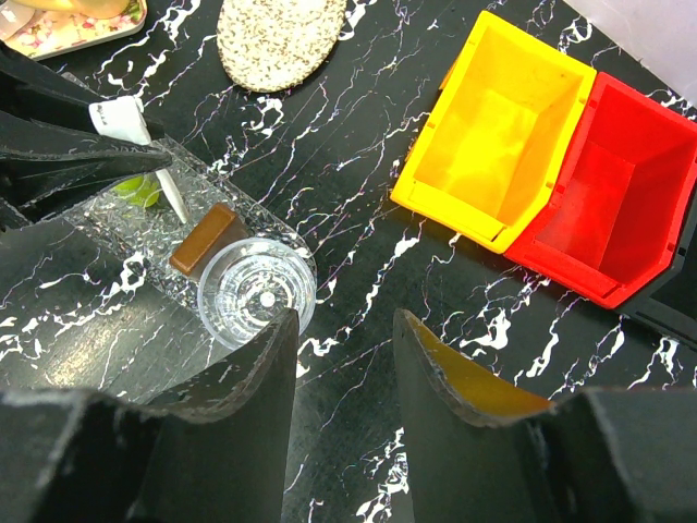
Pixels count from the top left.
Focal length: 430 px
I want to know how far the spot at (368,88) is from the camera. Around 43.8 centimetres
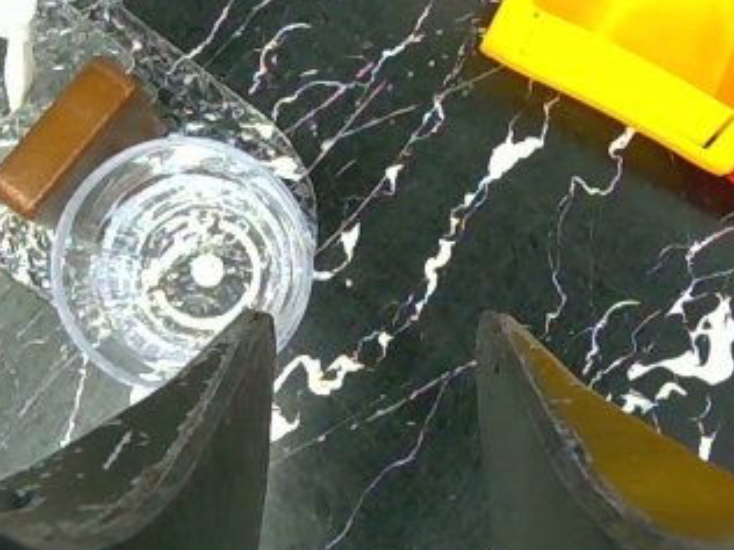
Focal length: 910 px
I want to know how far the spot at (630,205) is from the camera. Around 40.6 centimetres
